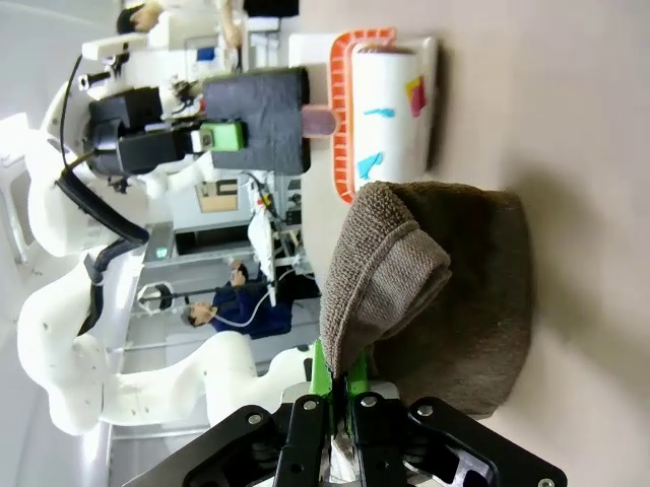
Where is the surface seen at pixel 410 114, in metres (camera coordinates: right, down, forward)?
(0.058, -0.093, 0.235)

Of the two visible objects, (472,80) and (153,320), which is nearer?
(472,80)

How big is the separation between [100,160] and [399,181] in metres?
0.297

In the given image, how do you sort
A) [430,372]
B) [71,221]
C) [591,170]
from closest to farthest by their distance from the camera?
[591,170] → [430,372] → [71,221]

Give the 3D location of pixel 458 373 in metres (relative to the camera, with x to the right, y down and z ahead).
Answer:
(0.072, 0.066, 0.184)

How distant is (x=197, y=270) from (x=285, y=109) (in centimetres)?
484.9

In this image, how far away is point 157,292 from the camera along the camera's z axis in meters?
2.084

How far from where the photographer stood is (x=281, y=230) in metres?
2.225

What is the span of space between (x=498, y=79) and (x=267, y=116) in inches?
6.90

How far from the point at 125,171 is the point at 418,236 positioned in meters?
0.289

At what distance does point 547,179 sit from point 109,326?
406.7 cm

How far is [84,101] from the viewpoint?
0.303 metres

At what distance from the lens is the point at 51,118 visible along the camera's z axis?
28.1 cm

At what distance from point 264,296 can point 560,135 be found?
2.409 meters

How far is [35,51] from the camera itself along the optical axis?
1986 mm

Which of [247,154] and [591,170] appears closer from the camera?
[591,170]

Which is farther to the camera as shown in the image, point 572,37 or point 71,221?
point 71,221

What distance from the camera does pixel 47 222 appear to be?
33.2 cm

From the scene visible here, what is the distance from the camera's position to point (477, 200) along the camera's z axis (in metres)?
0.175

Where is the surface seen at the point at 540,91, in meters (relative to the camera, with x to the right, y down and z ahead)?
(0.111, -0.083, 0.156)

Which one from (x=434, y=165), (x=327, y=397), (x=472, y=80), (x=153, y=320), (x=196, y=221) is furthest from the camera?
(x=196, y=221)

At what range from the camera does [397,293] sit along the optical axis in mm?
118

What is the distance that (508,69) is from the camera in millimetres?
174
